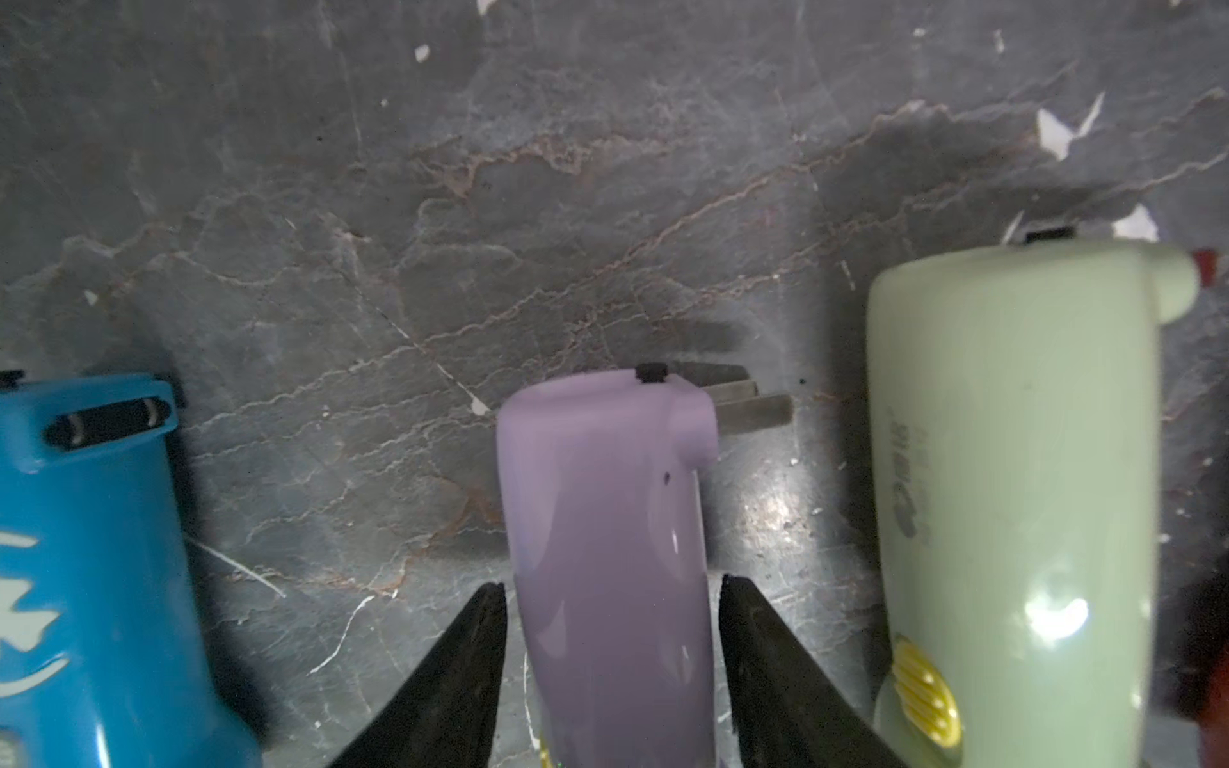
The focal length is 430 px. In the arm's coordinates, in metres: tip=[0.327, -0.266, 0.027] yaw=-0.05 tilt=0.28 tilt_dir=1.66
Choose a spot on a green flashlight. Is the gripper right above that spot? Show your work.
Green flashlight: pixel (1011, 498)
Spot straight below the gripper: (614, 609)
Gap right in the image ≈ 0.059 m
Gap up in the image ≈ 0.038 m
Image right, in the arm's axes = (cos(yaw), sin(yaw)) = (cos(-0.05), sin(-0.05)) = (0.999, -0.050)
Image up, in the arm's axes = (-sin(yaw), cos(yaw)) = (0.050, 0.999)
Move = gap right × image right + gap up × image up = 0.059 × (0.999, -0.050) + 0.038 × (0.050, 0.999) = (0.061, 0.035) m
New position = tip + move = (0.327, -0.266) + (0.061, 0.035) = (0.388, -0.231) m
Length of the move = √(0.061² + 0.035²) = 0.070 m
Lined up (within 0.02 m)? 0.070 ≥ 0.02, so no
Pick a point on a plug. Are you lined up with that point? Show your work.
Plug: pixel (755, 408)
Spot straight below the gripper: (614, 609)
Gap right in the image ≈ 0.031 m
Gap up in the image ≈ 0.042 m
Image right, in the arm's axes = (cos(yaw), sin(yaw)) = (cos(-0.05), sin(-0.05)) = (0.999, -0.050)
Image up, in the arm's axes = (-sin(yaw), cos(yaw)) = (0.050, 0.999)
Move = gap right × image right + gap up × image up = 0.031 × (0.999, -0.050) + 0.042 × (0.050, 0.999) = (0.033, 0.040) m
New position = tip + move = (0.327, -0.266) + (0.033, 0.040) = (0.360, -0.226) m
Length of the move = √(0.033² + 0.040²) = 0.052 m
Lined up (within 0.02 m)? 0.052 ≥ 0.02, so no
